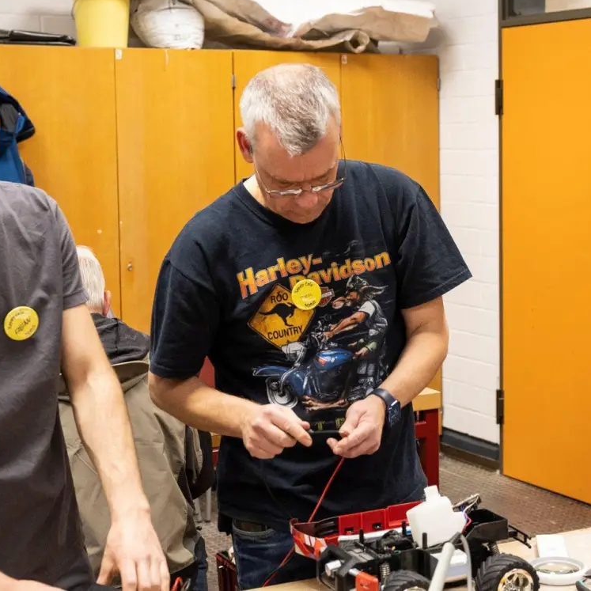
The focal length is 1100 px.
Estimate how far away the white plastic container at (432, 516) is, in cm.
167.6
